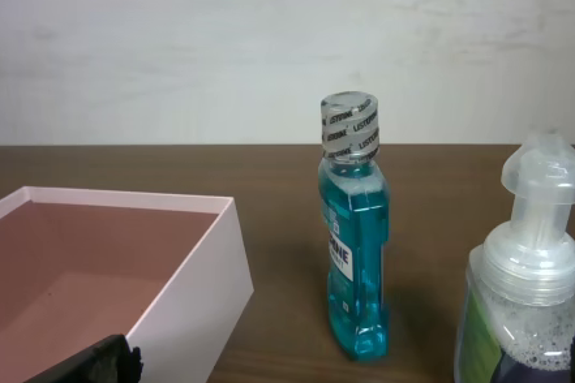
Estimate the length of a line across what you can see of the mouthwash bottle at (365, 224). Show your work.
True size ~ 3.5 cm
Edges: (328, 227), (387, 223)
Size in the image = sqrt((387 - 328)**2 + (227 - 223)**2) = 59 px
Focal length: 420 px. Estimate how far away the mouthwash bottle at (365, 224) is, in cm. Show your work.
Depth = focal length * true size / size in the image = 420 * 3.5 / 59 = 24.9 cm
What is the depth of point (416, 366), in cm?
28.7
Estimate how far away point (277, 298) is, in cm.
35.3
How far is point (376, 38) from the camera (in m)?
0.552
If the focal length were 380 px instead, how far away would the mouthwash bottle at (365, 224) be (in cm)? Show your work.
Depth = focal length * true size / size in the image = 380 * 3.5 / 59 = 22.5 cm
